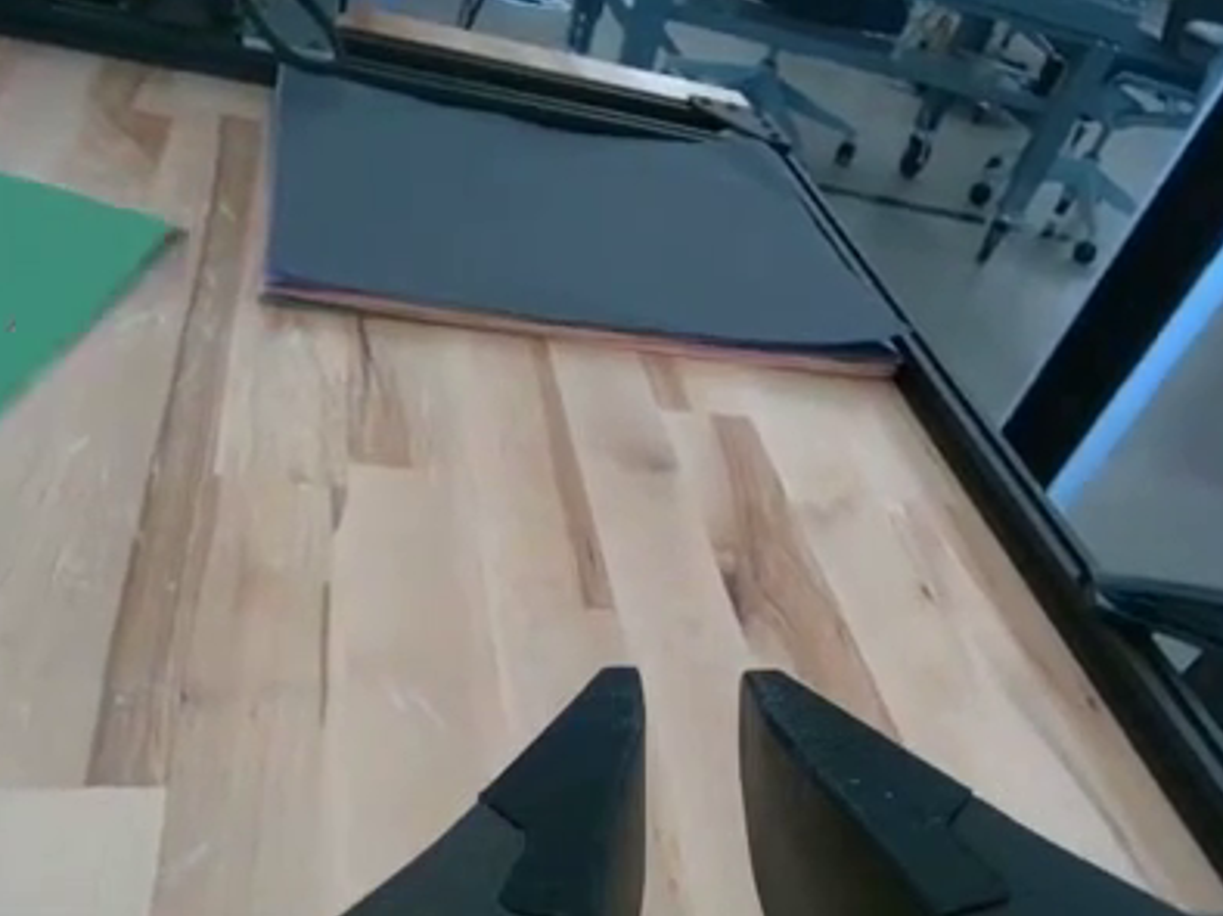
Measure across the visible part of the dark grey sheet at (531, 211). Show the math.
Physical size ≈ 29.6 cm
Edge pixels: (277, 181), (829, 246)
Size in the image = √((829 − 277)² + (246 − 181)²) = 556 px
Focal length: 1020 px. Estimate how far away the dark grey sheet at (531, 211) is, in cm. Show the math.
Distance from the camera = focal length × physical size / size in the image = 1020 × 29.6 / 556 = 54.3 cm
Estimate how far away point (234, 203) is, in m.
0.466
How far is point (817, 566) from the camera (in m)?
0.383
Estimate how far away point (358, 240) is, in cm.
45.0
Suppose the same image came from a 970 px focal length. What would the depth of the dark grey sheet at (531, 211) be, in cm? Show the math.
Distance from the camera = focal length × physical size / size in the image = 970 × 29.6 / 556 = 51.6 cm
